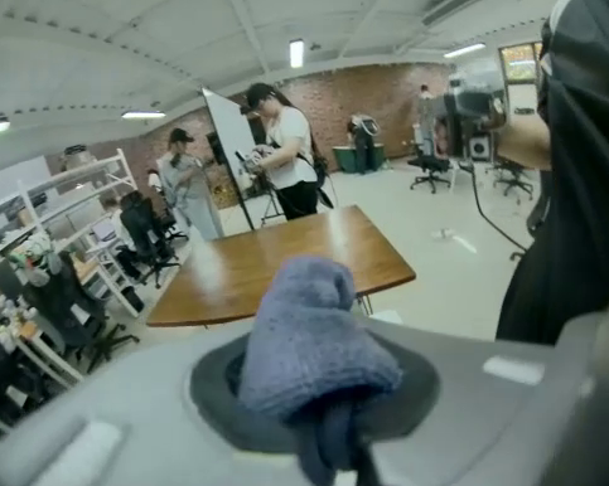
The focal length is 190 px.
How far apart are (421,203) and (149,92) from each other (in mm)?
4922

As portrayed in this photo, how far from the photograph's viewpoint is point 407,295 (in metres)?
1.239

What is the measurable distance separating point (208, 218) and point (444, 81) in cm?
599.1

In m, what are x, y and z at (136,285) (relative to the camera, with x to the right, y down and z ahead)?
(-2.240, 0.631, 2.054)

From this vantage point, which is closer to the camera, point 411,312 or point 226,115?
point 411,312

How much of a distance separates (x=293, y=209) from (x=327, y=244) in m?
0.711

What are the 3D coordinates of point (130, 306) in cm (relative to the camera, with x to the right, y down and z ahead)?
(-176.8, 70.8, 151.3)

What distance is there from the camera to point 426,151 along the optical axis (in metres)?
2.352

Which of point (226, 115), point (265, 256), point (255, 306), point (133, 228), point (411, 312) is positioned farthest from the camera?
point (133, 228)

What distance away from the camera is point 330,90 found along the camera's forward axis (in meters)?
3.343

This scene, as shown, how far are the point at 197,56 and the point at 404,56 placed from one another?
4.424 m

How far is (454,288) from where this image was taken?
3.751 feet

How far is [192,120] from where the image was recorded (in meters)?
3.419

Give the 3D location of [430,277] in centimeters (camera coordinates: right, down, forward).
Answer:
(94.7, 28.0, 129.2)

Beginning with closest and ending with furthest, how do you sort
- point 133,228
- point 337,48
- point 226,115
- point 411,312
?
point 411,312
point 226,115
point 133,228
point 337,48

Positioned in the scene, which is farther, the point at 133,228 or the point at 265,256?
the point at 133,228

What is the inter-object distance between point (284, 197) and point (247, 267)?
758 mm

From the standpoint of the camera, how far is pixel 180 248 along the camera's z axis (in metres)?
2.733

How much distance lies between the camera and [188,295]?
0.691 metres

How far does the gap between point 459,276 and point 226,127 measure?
2.175m

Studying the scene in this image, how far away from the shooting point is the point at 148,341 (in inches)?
52.43

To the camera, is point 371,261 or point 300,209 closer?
point 371,261

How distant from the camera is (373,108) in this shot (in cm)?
352.7
